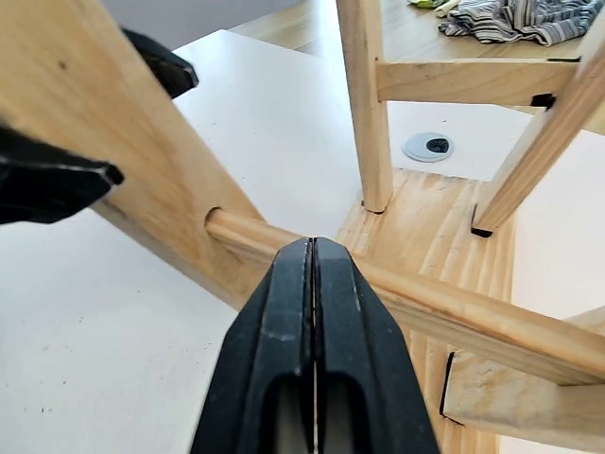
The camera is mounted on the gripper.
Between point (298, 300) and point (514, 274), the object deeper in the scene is point (514, 274).
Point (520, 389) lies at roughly 4.6 in from the camera.
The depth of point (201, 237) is 5.0 in.
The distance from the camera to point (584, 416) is 3.3 in.
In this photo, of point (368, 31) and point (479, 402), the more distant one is point (368, 31).
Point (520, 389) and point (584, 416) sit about 1.3 in from each other.
